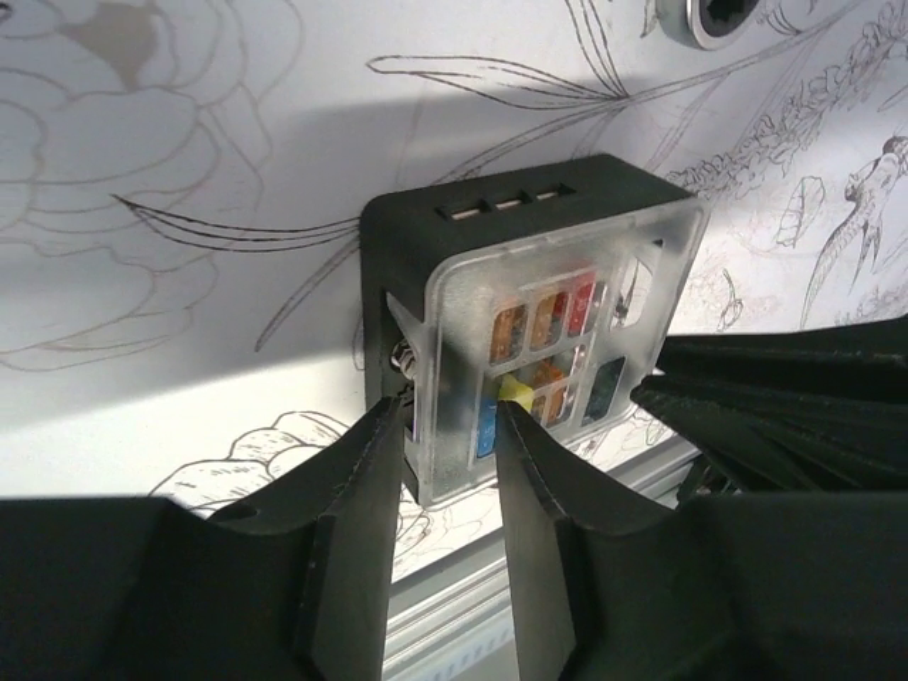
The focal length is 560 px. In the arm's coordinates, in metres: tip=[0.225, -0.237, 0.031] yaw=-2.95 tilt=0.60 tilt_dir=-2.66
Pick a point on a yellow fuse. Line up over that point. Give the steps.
Yellow fuse: at (512, 390)
Spot straight below the gripper: (431, 409)
Gap right in the image ~ 0.020 m
Gap up in the image ~ 0.003 m
Image right, in the arm's axes = (cos(yaw), sin(yaw)) = (cos(-2.95), sin(-2.95)) = (-0.982, -0.190)
Image up, in the arm's axes = (-sin(yaw), cos(yaw)) = (0.190, -0.982)
Move = gap right * image right + gap up * image up = 0.020 * (-0.982, -0.190) + 0.003 * (0.190, -0.982) = (-0.019, -0.007) m
Goal = tip + move = (0.225, -0.237) + (-0.019, -0.007) = (0.206, -0.244) m
Length of the move = sqrt((-0.019)**2 + (-0.007)**2) = 0.02025 m
Lined up already (within 0.02 m)? 0.02025 >= 0.02, so no
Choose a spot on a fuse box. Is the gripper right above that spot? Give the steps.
Fuse box: at (525, 287)
Spot straight below the gripper: (431, 409)
Gap right in the image ~ 0.021 m
Gap up in the image ~ 0.036 m
Image right, in the arm's axes = (cos(yaw), sin(yaw)) = (cos(-2.95), sin(-2.95)) = (-0.982, -0.190)
Image up, in the arm's axes = (-sin(yaw), cos(yaw)) = (0.190, -0.982)
Move = gap right * image right + gap up * image up = 0.021 * (-0.982, -0.190) + 0.036 * (0.190, -0.982) = (-0.014, -0.039) m
Goal = tip + move = (0.225, -0.237) + (-0.014, -0.039) = (0.211, -0.276) m
Length of the move = sqrt((-0.014)**2 + (-0.039)**2) = 0.041 m
Lined up (within 0.02 m)? 0.041 >= 0.02, so no
